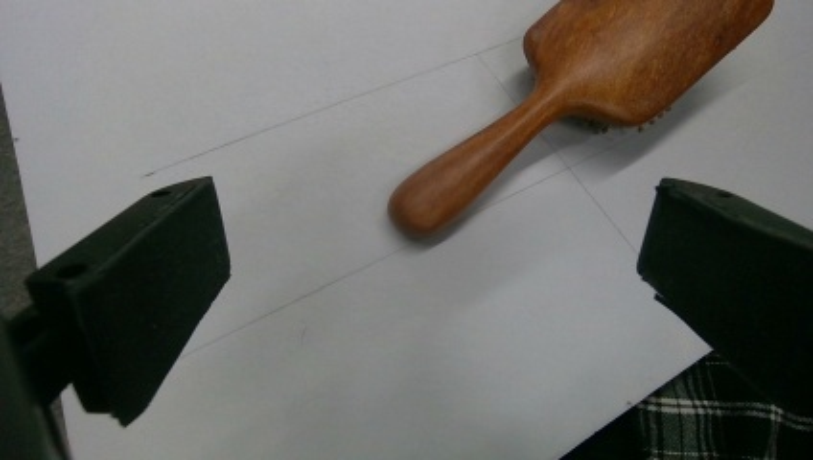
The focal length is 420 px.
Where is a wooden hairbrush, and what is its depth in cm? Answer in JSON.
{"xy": [620, 52], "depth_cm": 20.5}
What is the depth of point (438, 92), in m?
0.24
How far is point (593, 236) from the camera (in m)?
0.21
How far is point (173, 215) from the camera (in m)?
0.07
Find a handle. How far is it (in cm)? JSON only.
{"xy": [430, 198], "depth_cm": 19.1}
